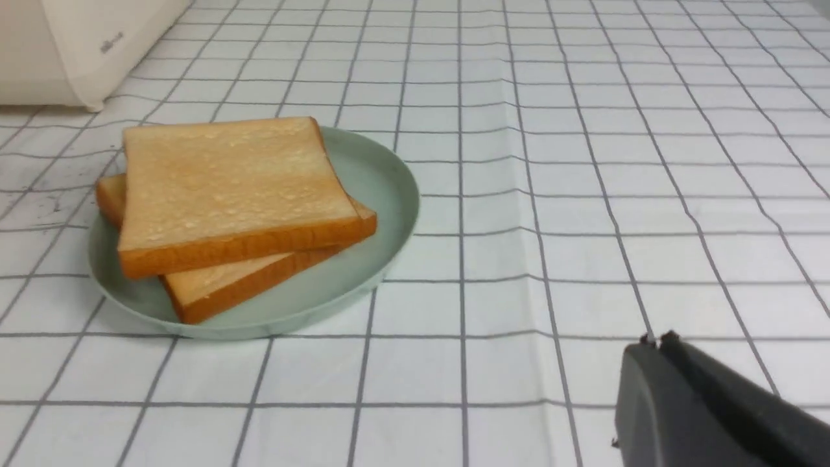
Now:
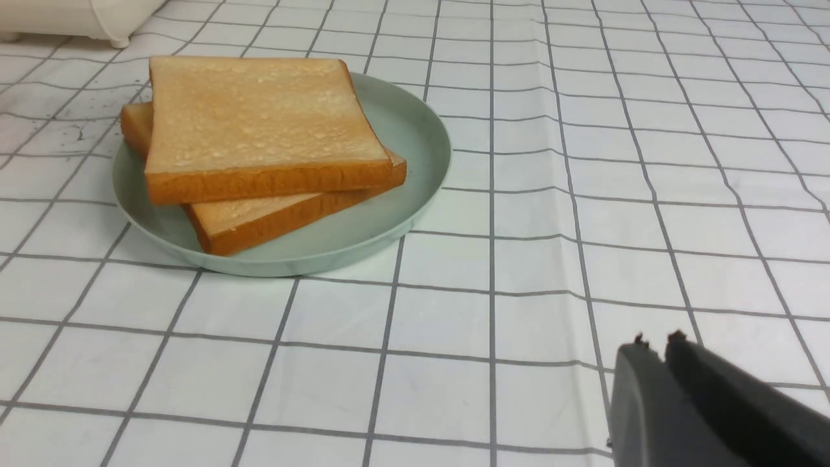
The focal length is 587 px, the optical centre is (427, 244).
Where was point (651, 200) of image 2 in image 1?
[614, 233]
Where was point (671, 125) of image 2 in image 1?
[633, 157]
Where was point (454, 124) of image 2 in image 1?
[423, 170]
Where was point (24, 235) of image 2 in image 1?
[2, 314]
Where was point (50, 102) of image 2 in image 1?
[27, 173]
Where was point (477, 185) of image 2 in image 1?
[447, 230]
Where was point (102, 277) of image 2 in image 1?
[80, 351]
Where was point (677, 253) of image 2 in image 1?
[640, 284]
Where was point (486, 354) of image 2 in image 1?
[458, 399]
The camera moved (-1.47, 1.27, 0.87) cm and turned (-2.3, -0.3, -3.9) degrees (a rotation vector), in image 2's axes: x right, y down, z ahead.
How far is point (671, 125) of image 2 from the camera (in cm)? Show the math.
Same point in image 1: (633, 157)
Lens distortion: small
Without the rotation = (633, 157) rotated by (2.3, 0.3, 3.9) degrees = (644, 147)
Disparity in x = 644 - 671 = -27 px
Pixels from centre = 644 - 427 = 217 px
Depth = (focal length × move right - pixels from centre × move ahead) / disparity = (587 × (-1.47) - 217 × 0.87) / (-27) = (-862.89 - 188.79) / (-27) = -1051.68 / (-27) = 39.0 cm
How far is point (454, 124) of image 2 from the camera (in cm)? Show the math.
Same point in image 1: (423, 170)
Lens distortion: small
Without the rotation = (423, 170) rotated by (2.3, 0.3, 3.9) degrees = (432, 146)
Disparity in x = 432 - 454 = -22 px
Pixels from centre = 432 - 427 = 5 px
Depth = (focal length × move right - pixels from centre × move ahead) / disparity = (587 × (-1.47) - 5 × 0.87) / (-22) = (-862.89 - 4.35) / (-22) = -867.24 / (-22) = 39.4 cm
